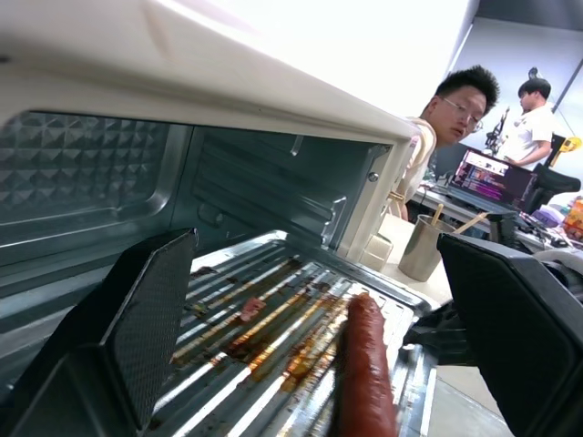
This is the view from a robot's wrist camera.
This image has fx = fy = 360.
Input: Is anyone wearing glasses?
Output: Yes, one person is
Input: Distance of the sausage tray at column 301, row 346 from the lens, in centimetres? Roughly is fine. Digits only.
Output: 22
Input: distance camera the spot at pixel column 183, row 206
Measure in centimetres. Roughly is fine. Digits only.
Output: 41
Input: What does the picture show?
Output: A gripper's black fingers are near a sausage on a stained, ridged metal tray by a small oven, with two people and a computer screen in the background.
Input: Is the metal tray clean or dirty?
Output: Dirty, with brown stains
